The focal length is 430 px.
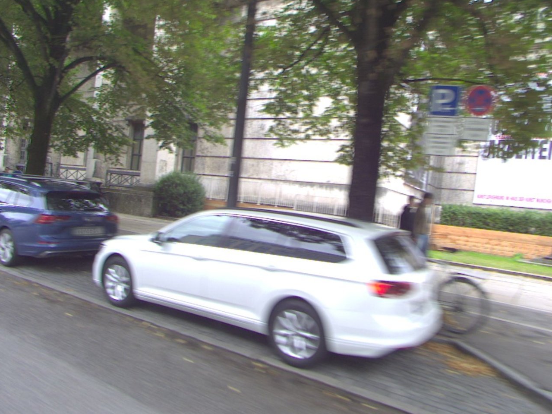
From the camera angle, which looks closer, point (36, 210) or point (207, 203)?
point (36, 210)

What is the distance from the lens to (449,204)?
2392 cm

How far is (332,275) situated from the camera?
13.2 ft

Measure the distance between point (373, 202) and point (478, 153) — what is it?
3.15 meters

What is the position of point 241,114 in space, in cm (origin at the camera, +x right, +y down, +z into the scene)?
(-67, -172, 837)

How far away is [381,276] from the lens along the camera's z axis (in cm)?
389

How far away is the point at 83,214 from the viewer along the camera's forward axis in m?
7.66

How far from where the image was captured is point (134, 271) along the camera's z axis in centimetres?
546

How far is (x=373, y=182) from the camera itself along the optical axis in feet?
21.8

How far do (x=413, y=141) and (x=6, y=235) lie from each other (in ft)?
31.5

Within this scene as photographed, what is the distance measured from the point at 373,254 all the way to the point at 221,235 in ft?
5.93

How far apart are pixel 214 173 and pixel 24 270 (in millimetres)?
18884

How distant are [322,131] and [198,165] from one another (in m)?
15.3

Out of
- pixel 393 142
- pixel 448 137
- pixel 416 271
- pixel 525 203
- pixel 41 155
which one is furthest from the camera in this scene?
pixel 525 203

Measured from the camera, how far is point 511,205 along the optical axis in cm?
2615

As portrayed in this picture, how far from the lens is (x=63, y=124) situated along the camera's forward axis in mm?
15325

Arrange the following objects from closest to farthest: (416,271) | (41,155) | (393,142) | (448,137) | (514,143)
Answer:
(416,271) < (448,137) < (514,143) < (393,142) < (41,155)

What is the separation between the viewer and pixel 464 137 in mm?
5710

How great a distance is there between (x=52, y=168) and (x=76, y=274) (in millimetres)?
22792

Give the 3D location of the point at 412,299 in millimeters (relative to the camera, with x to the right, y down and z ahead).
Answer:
(1291, 846, 3946)

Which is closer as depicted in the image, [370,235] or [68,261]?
[370,235]

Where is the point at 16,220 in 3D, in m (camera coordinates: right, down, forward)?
(-4.36, 0.22, 7.37)

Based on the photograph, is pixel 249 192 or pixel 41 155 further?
pixel 249 192
